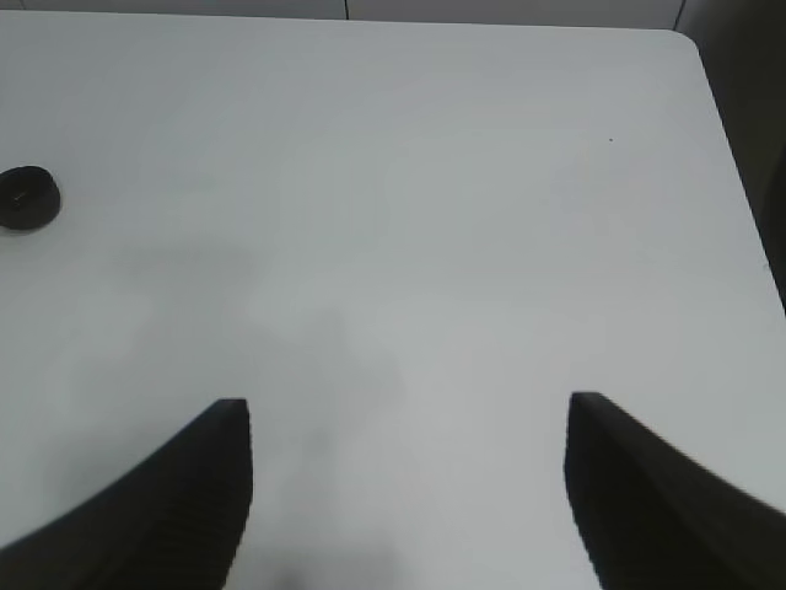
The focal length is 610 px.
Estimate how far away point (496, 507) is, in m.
0.334
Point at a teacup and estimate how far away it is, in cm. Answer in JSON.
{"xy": [27, 196], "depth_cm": 42.8}
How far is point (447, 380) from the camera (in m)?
0.377
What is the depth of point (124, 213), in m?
0.448
